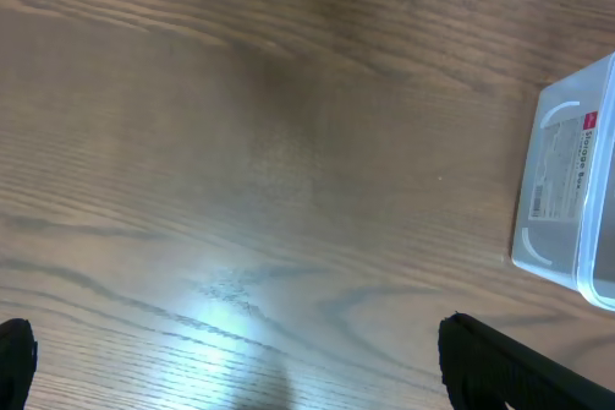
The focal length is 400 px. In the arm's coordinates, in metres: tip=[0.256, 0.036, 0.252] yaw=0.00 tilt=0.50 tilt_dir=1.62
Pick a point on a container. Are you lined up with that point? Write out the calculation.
Container: pixel (577, 216)
Spot straight below the gripper: (255, 244)
Offset right in the picture ≈ 0.216 m
Offset up in the picture ≈ 0.028 m
Picture right, in the arm's axes = (cos(yaw), sin(yaw)) = (cos(0.00), sin(0.00)) = (1.000, 0.000)
Picture up, in the arm's axes = (-sin(yaw), cos(yaw)) = (0.000, 1.000)
Move = offset right × picture right + offset up × picture up = 0.216 × (1.000, 0.000) + 0.028 × (0.000, 1.000) = (0.216, 0.028) m
Target = tip + move = (0.256, 0.036) + (0.216, 0.028) = (0.472, 0.064) m
Length of the move = √(0.216² + 0.028²) = 0.218 m
Lined up (within 0.02 m)? 0.218 ≥ 0.02, so no
